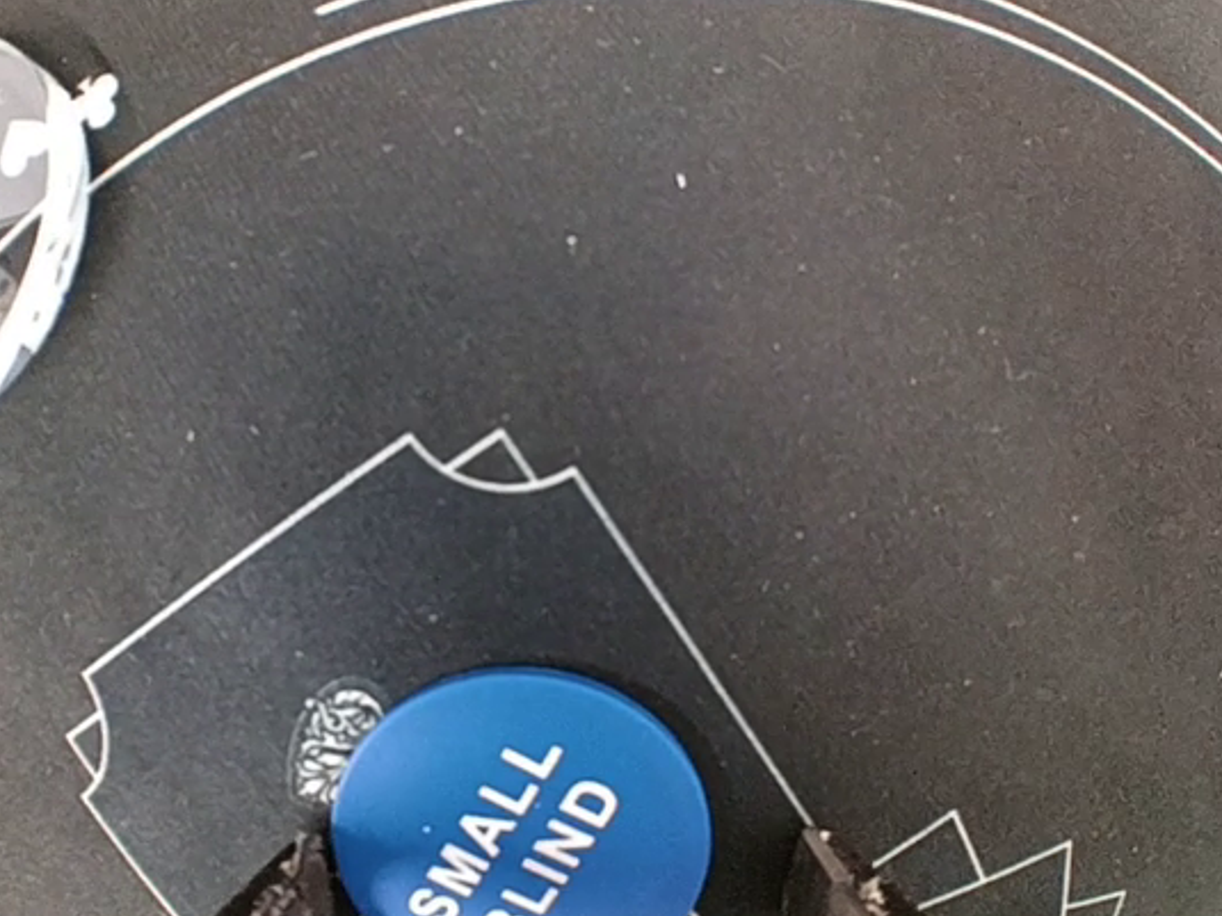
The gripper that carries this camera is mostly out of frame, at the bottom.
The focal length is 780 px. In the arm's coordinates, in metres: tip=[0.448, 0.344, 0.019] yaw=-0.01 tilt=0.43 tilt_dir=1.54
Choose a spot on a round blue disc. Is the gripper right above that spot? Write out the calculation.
Round blue disc: pixel (524, 834)
Going straight down, the gripper lands at: (565, 884)
Error right in the image ≈ -0.004 m
Error up in the image ≈ 0.010 m
Image right, in the arm's axes = (cos(yaw), sin(yaw)) = (cos(-0.01), sin(-0.01)) = (1.000, -0.010)
Image up, in the arm's axes = (-sin(yaw), cos(yaw)) = (0.010, 1.000)
Move = error right × image right + error up × image up = -0.004 × (1.000, -0.010) + 0.010 × (0.010, 1.000) = (-0.004, 0.010) m
New position = tip + move = (0.448, 0.344) + (-0.004, 0.010) = (0.444, 0.354) m
Distance to move = √((-0.004)² + 0.010²) = 0.011 m
Lined up (within 0.02 m)? 0.011 < 0.02, so yes
